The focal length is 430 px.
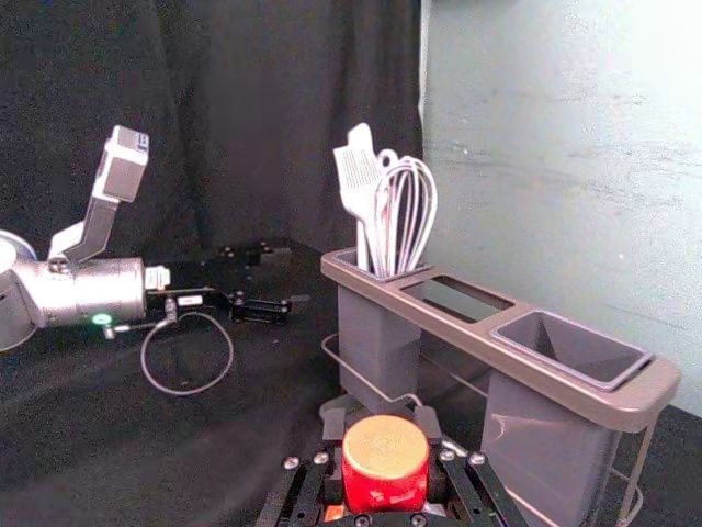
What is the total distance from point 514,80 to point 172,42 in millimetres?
592

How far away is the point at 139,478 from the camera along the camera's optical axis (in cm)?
34.4

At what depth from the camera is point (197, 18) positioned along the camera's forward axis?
2.333 feet

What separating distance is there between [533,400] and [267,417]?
26.2cm

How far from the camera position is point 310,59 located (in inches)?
32.48

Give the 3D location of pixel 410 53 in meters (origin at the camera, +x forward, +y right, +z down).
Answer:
(0.873, 0.123, -0.429)

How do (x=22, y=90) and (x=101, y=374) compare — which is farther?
(x=22, y=90)

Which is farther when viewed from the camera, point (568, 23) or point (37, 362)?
point (568, 23)

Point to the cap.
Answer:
(386, 462)

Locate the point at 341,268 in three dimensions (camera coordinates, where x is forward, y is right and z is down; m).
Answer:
(0.329, -0.006, 0.003)

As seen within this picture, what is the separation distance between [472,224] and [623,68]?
14.72 inches

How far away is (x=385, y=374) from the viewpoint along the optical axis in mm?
330

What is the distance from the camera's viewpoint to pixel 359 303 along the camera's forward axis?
1.078 feet

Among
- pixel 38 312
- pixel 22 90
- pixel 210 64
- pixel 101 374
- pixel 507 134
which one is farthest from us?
pixel 507 134

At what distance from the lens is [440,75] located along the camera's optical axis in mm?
887

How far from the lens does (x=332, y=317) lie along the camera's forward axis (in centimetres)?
58.2

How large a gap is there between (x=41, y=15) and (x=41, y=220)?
305 millimetres

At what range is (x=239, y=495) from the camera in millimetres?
329
